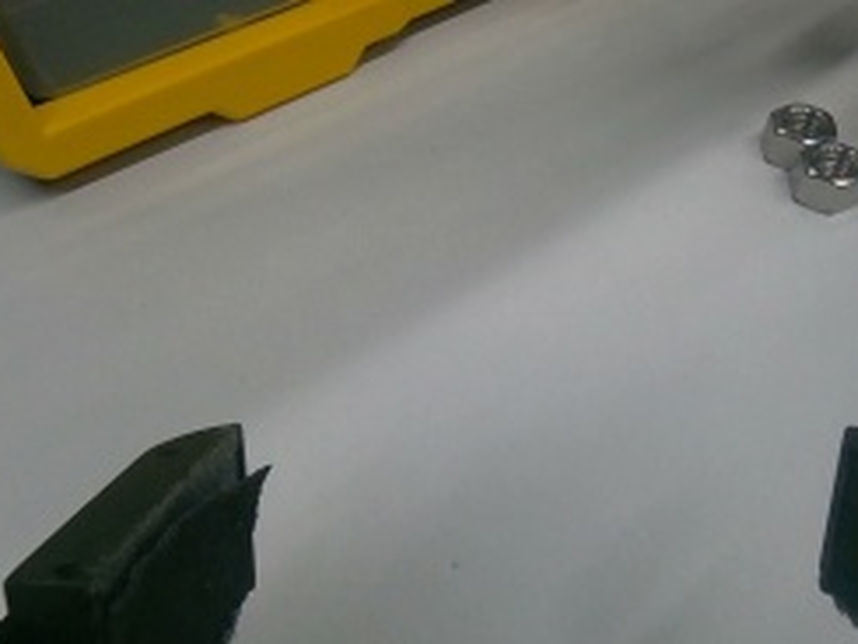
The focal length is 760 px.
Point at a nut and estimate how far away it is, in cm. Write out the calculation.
Position in the image: (831, 173)
Opposite edges: (813, 209), (846, 143)
Apparent span = sqrt((846 - 813)^2 + (209 - 143)^2) = 74 px
Actual span: about 2.3 cm
Depth = focal length * actual span / apparent span = 760 * 2.3 / 74 = 23.6 cm
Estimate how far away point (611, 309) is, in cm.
22.8
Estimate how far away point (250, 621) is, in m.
0.18
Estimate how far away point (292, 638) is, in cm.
17.4
